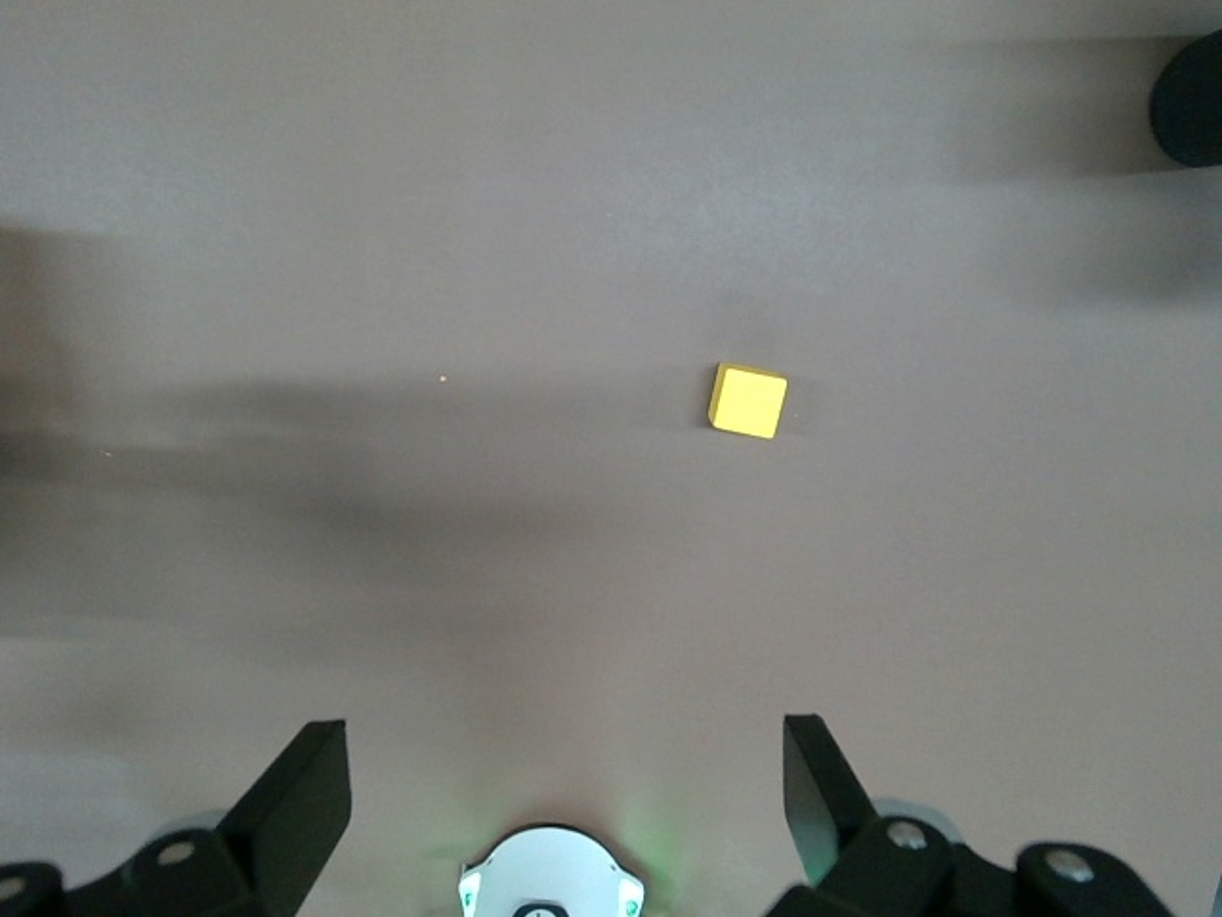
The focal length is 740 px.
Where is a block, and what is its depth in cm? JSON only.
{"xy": [749, 396], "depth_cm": 58.8}
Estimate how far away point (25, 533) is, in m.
0.685
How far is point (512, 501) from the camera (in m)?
0.665
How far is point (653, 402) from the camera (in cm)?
64.1
